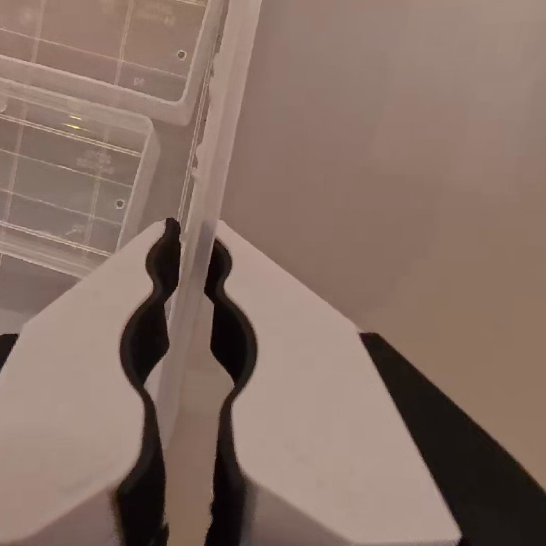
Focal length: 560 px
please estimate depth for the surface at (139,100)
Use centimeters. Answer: 21 centimeters
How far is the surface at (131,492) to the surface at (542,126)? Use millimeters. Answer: 211 millimeters
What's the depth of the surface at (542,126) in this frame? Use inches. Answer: 9 inches
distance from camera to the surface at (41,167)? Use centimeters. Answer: 22 centimeters
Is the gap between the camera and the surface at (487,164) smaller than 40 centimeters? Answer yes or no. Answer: yes
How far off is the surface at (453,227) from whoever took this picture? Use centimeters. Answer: 22 centimeters
